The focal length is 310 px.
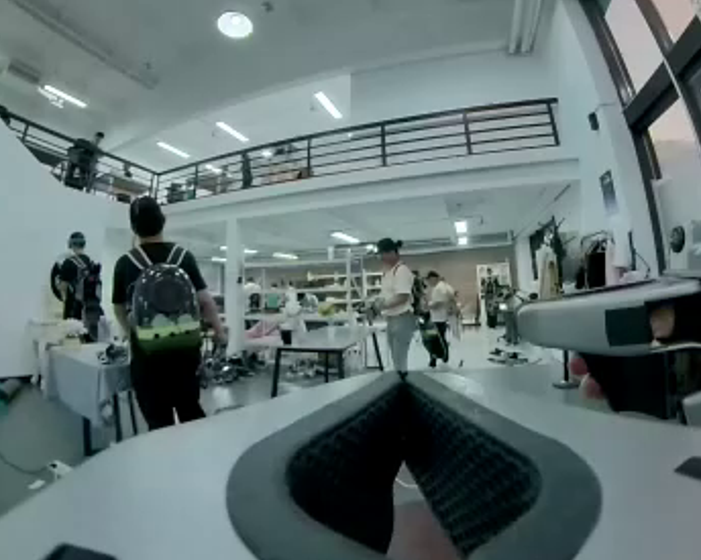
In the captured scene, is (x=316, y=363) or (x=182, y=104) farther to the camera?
(x=182, y=104)

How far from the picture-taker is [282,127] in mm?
8260

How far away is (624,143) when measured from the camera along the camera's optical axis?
2320 millimetres

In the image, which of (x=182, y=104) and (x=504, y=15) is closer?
(x=504, y=15)

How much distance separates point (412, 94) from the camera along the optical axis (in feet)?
15.279

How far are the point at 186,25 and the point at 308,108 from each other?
142.15 inches

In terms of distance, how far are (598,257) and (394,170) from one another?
3.027 m

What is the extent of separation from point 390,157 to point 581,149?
2.970 m

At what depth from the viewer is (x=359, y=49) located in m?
4.803

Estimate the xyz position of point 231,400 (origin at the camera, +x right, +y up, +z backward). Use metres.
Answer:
(-1.407, -1.434, -3.621)

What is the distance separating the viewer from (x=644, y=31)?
5.339ft

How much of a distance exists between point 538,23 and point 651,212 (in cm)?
346.4

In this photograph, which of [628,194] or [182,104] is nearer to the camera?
[628,194]

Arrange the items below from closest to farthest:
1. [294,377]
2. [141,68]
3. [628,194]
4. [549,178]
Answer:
[628,194]
[549,178]
[294,377]
[141,68]

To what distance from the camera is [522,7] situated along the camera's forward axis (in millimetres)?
2949

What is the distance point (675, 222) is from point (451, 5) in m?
5.266

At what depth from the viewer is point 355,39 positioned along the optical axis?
480.0 cm

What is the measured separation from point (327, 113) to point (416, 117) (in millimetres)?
3925

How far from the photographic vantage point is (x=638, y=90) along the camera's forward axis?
2103 millimetres

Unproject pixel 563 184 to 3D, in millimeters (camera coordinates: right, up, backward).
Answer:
(3121, 1321, -3720)

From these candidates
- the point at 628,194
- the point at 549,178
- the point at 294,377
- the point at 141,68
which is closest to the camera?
the point at 628,194

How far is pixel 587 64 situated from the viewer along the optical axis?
7.889 feet

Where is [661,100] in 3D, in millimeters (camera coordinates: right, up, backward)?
(2920, 1575, -1701)
